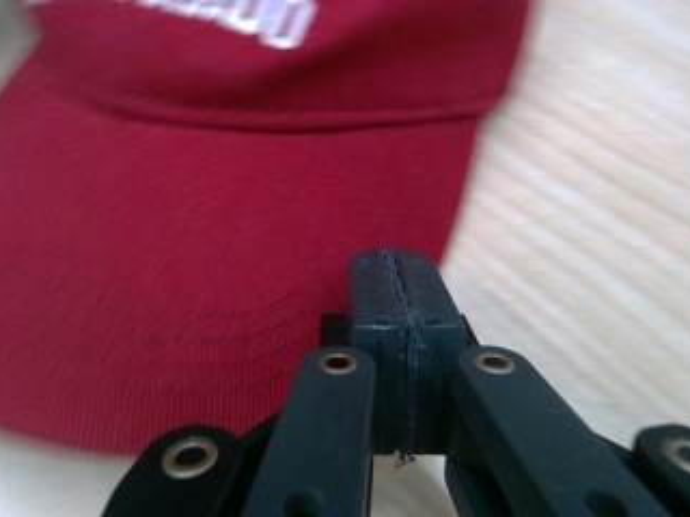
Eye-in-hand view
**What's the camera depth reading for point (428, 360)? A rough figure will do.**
Approximately 8cm

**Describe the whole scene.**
A dark red cap with pale lettering lies on a light surface with a faint streaky grain, its brim toward the camera. A black gripper with its fingers together reaches in from the bottom edge, in front of the brim. The cap extends past the top and left edges of the view.

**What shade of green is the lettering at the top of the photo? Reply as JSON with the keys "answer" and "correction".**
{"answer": null, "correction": "The lettering is not green; it is white."}

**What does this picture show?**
It shows a black robotic gripper over the brim of a red cap resting on a pale surface.

